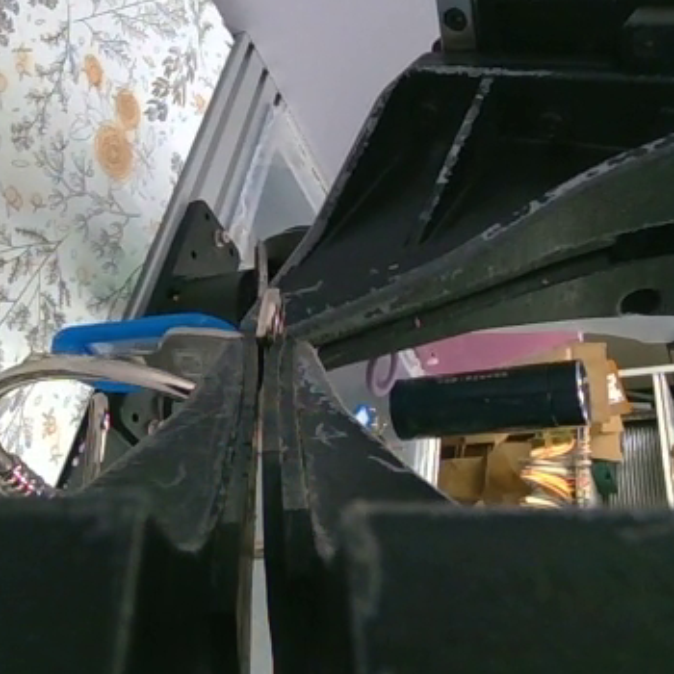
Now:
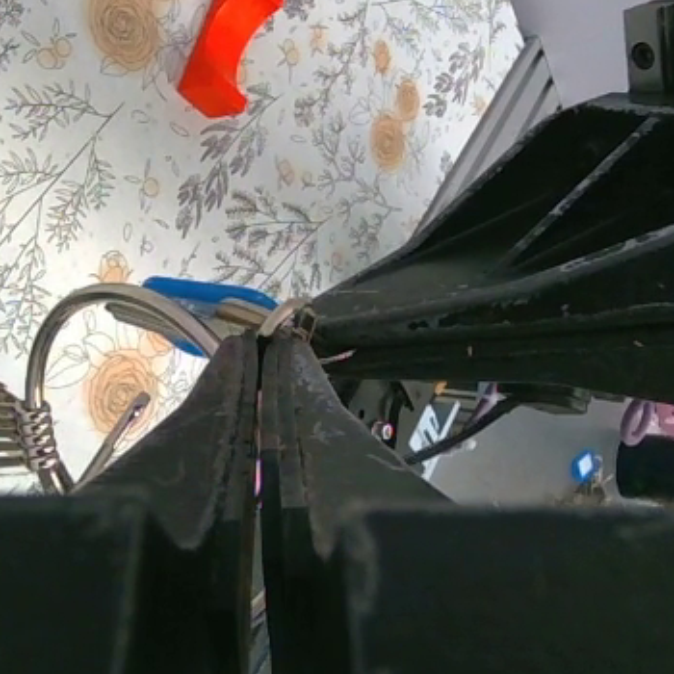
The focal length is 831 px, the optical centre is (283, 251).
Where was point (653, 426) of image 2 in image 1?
[414, 370]
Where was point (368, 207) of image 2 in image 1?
[106, 217]
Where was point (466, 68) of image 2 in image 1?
[181, 70]
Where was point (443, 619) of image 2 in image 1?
on the gripper
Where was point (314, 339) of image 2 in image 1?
moved
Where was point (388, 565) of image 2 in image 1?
on the gripper
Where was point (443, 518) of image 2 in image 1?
on the gripper
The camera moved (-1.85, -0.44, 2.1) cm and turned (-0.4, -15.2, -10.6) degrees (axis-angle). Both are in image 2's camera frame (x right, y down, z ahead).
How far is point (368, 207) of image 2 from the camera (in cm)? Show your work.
In image 1: (106, 217)
Lens distortion: small
Corrected for the turn = (106, 217) rotated by (0.4, 15.2, 10.6) degrees = (337, 201)
Shift in x = 337 - 368 = -31 px
Pixels from centre = 337 - 283 = 54 px
Depth = (focal length * move right - pixels from centre * move ahead) / shift = (831 * (-1.85) - 54 * 2.1) / (-31) = (-1537.35 - 113.4) / (-31) = -1650.75 / (-31) = 53.2 cm
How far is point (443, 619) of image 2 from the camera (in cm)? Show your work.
In image 1: it moves with the camera, so can't triangulate
Estimated depth ~ 3.0 cm
